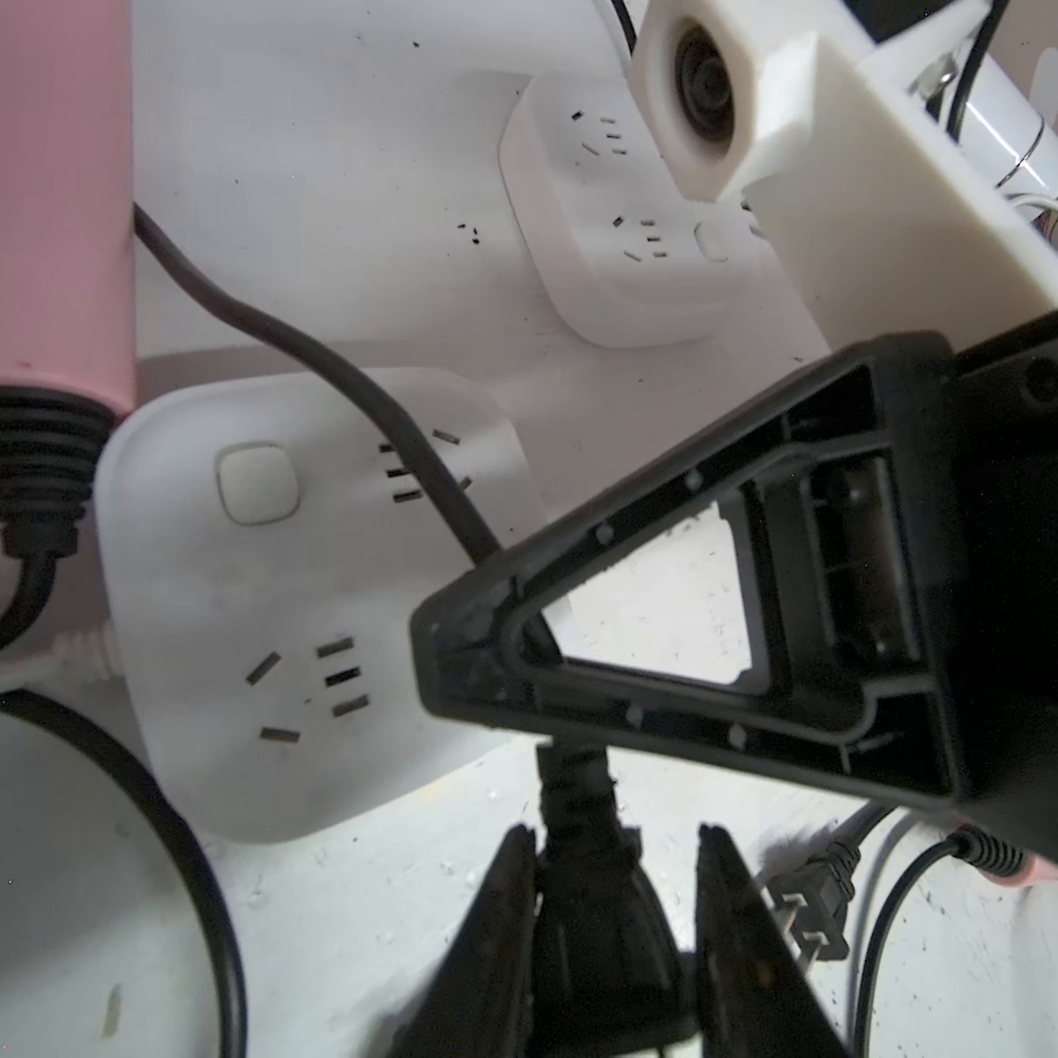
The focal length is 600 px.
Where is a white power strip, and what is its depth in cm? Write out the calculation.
Pixel: (279, 548)
Opposite edges: (243, 380), (341, 819)
Size in the image = sqrt((341 - 243)**2 + (819 - 380)**2) = 450 px
Physical size ~ 9.5 cm
Depth = focal length * physical size / size in the image = 600 * 9.5 / 450 = 12.7 cm
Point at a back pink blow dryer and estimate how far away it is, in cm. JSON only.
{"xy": [26, 251], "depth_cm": 11.8}
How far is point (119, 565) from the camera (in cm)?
11.7
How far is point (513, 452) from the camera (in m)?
0.173
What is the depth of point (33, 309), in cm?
11.7
